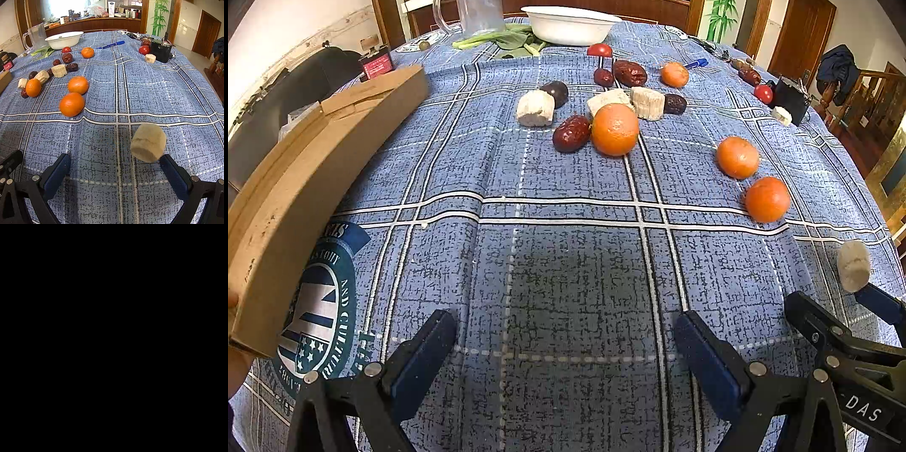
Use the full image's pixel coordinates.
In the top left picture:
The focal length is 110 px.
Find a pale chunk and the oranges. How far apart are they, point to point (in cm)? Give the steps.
Pale chunk: pixel (149, 142), depth ≈ 8.9 cm
Oranges: pixel (72, 104), depth ≈ 12.0 cm
Offset across the image ≈ 8.8 cm
Depth offset = 12.0 − 8.9 = 3.1 cm
Straight-line distance = √(offset across the image² + depth offset²) = √(8.8² + 3.1²) = 9.3 cm
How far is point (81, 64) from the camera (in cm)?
22.6
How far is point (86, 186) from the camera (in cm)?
9.4
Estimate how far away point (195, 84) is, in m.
0.17
